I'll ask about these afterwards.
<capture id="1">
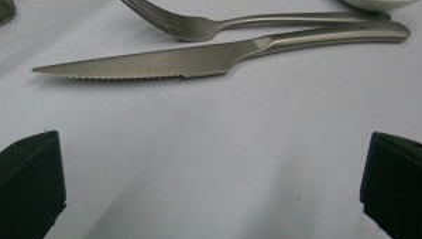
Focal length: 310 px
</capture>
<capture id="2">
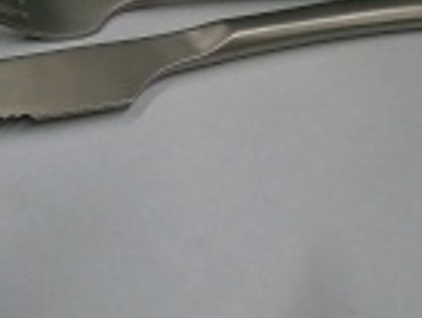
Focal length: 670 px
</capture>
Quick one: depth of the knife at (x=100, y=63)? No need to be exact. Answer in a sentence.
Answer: Its depth is about 172 millimetres.
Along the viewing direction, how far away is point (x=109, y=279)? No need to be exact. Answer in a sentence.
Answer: Point (x=109, y=279) sits about 136 millimetres away.
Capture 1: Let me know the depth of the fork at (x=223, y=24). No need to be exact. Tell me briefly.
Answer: About 193 millimetres from the camera.
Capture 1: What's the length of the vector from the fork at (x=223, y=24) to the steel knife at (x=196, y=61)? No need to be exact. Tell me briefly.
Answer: Somewhere around 41 millimetres.
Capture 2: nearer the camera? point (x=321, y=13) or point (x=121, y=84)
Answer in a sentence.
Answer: Pretty sure it's point (x=121, y=84).
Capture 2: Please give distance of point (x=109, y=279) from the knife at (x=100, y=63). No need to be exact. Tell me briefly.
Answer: Somewhere around 61 millimetres.
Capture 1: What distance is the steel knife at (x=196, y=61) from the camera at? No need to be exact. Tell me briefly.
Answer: Approximately 167 millimetres.
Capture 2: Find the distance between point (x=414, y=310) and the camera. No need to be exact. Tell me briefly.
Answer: 151 millimetres.
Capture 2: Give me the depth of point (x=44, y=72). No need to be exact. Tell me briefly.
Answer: 165 millimetres.
